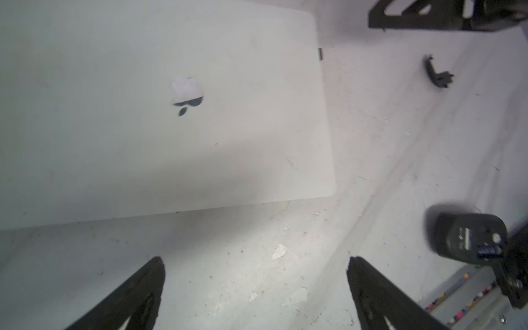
measured fingertip distance to the apple logo at (187, 94): 16 centimetres
the receiver at (320, 54) vs the mouse at (469, 237) nearest fingers: The receiver
